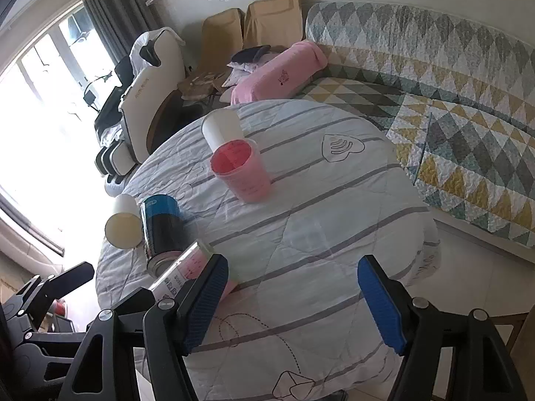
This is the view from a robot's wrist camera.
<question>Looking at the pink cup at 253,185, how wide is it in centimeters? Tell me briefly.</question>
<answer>roughly 5.4 cm</answer>
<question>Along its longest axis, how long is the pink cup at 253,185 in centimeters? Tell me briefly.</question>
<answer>8.9 cm, roughly.</answer>
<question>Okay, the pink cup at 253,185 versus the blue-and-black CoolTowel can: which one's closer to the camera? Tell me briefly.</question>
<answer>The blue-and-black CoolTowel can is the nearer one.</answer>
